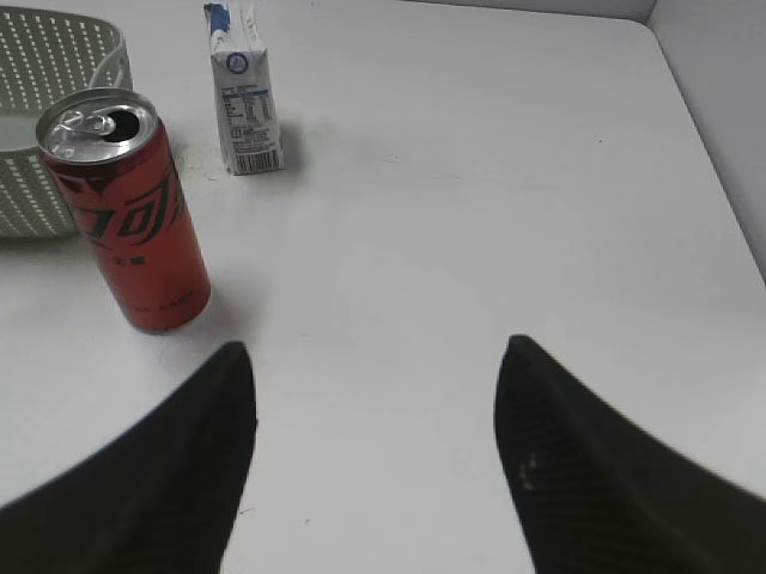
Question: From this photo, how wide is the can?
Answer: 5.4 centimeters.

Question: From the camera, how far is the carton?
Answer: 40.9 centimeters.

Question: Next, the distance between the carton at (244, 105) and the can at (129, 213).
Answer: 15.1 centimeters.

Question: Longest side of the can — how long?
Answer: 14.6 centimeters.

Question: How far into the scene is the can, counting from the camera?
Answer: 28.8 centimeters.

